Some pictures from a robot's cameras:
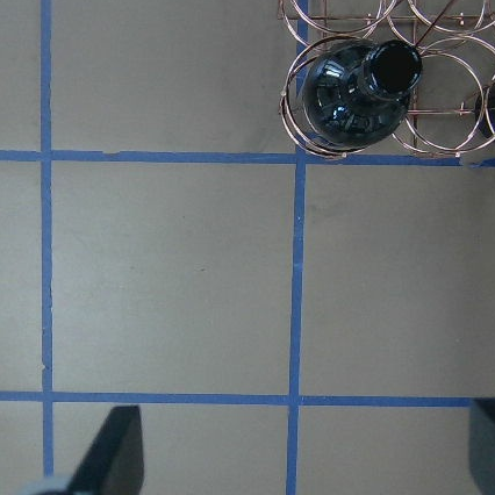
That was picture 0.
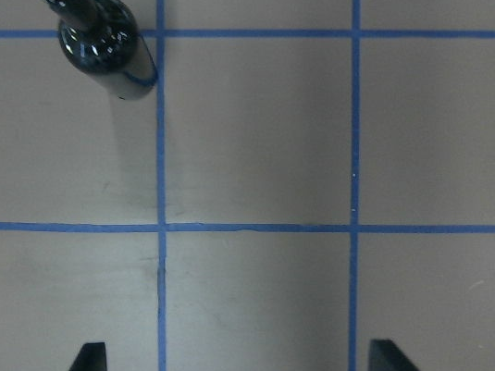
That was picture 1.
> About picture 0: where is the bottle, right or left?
right
